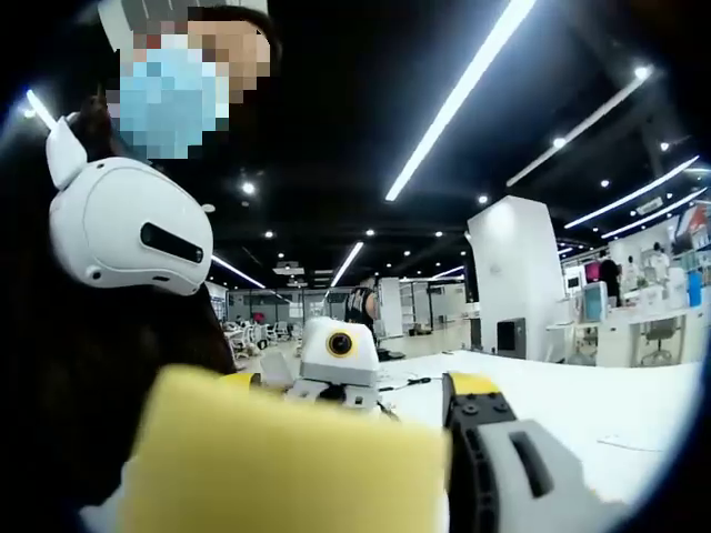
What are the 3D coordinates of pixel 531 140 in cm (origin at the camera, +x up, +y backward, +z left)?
(154.4, -178.3, -210.4)

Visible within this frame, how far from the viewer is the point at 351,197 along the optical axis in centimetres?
312.6

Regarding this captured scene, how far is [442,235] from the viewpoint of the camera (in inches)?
161.33

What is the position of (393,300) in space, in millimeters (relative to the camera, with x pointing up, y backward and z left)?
(-805, -6635, -1220)

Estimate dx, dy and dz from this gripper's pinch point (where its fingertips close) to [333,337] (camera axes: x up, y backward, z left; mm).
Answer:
(-6, -89, 28)

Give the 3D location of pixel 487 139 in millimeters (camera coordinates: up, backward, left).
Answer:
(1476, -1957, -1502)

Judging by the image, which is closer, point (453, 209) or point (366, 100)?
point (366, 100)

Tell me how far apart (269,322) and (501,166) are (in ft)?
18.078

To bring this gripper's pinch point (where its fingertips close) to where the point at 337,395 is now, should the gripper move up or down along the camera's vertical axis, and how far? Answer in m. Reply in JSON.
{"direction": "down", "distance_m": 0.059}

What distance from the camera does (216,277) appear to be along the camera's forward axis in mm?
4821

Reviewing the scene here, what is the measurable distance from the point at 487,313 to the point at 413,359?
203.5 cm

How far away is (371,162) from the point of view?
8.150ft

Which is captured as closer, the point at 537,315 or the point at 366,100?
the point at 366,100

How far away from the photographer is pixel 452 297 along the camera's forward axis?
19.271ft

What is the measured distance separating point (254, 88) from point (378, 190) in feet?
6.683

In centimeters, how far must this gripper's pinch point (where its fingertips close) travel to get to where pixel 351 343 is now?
8.8

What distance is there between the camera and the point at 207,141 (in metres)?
1.849

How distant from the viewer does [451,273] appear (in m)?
5.395

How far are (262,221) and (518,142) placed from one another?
147.12 inches

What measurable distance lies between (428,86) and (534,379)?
2.207 metres

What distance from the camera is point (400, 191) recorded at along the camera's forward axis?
2760 millimetres

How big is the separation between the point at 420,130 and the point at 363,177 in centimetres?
96.9

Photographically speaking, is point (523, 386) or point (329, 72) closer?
point (523, 386)

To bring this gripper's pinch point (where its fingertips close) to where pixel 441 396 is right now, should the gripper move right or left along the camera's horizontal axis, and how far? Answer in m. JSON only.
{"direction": "right", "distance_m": 0.397}

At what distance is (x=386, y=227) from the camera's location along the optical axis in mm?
3673

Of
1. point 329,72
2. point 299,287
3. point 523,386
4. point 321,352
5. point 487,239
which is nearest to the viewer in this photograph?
point 321,352

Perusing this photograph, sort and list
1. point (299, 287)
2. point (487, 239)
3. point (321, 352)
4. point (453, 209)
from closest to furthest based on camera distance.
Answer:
point (321, 352), point (487, 239), point (453, 209), point (299, 287)
